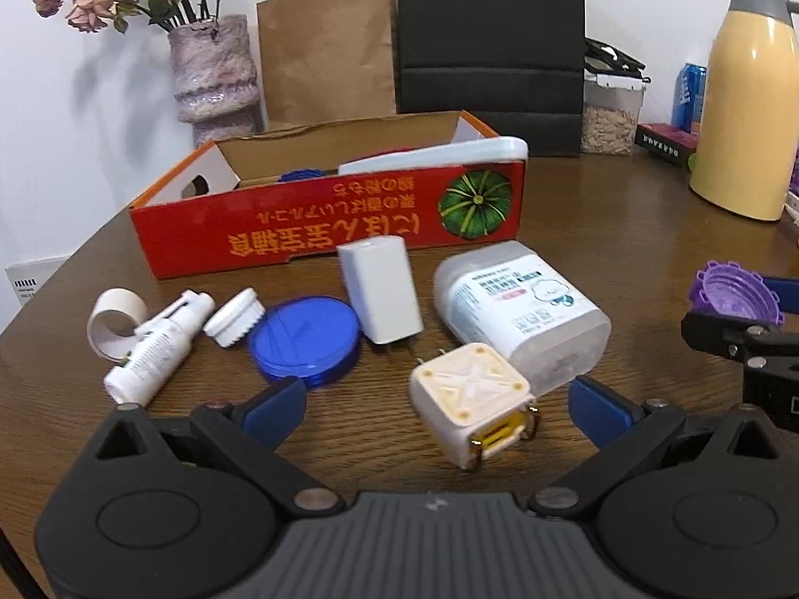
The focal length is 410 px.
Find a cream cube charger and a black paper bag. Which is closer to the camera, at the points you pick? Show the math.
Cream cube charger: pixel (475, 404), depth ≈ 16.1 cm
Black paper bag: pixel (490, 10), depth ≈ 45.6 cm
Comparison: 16.1 < 45.6
Answer: cream cube charger
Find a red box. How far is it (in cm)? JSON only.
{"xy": [242, 219], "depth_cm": 28.9}
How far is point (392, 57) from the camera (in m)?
0.525
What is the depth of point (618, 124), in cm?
55.4
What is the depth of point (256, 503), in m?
0.054
